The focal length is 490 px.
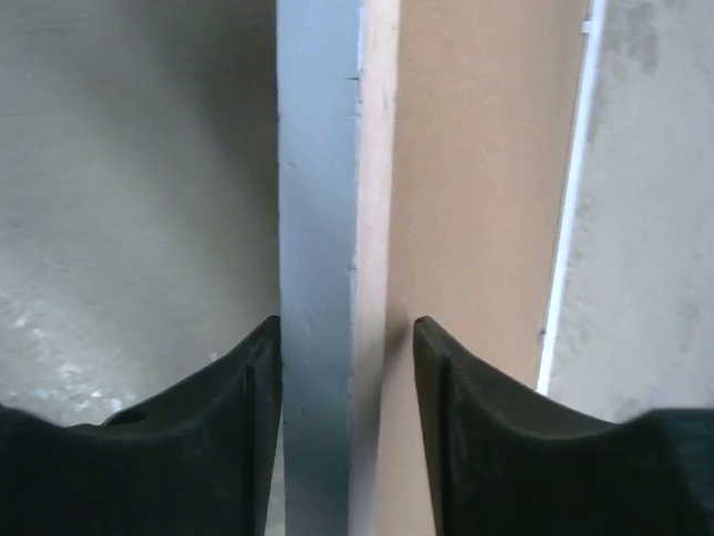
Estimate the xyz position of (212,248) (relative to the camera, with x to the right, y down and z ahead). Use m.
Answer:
(-0.080, -0.011, 0.268)

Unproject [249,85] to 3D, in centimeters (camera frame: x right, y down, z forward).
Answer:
(-5.8, -9.8, 26.0)

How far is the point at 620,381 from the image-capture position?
1.675 ft

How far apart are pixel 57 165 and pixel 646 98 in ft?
1.456

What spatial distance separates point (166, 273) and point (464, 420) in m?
0.219

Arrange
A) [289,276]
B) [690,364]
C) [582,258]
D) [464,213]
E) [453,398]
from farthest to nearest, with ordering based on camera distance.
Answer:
[690,364], [582,258], [464,213], [289,276], [453,398]

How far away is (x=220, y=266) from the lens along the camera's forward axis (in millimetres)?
273

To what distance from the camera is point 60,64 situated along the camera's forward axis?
21.8 centimetres

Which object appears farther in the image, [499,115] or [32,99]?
[32,99]

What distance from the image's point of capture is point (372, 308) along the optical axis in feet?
0.385

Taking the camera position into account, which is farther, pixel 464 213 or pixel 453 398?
pixel 464 213

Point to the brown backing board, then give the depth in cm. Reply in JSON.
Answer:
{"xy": [475, 168], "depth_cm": 17.9}

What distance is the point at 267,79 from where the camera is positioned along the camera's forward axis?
0.265 m

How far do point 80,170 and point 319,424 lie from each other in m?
0.191

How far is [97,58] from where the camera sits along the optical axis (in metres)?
0.221

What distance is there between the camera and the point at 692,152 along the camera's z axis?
1.526 ft

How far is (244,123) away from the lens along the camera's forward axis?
0.858 feet

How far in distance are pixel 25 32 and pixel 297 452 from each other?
219 mm
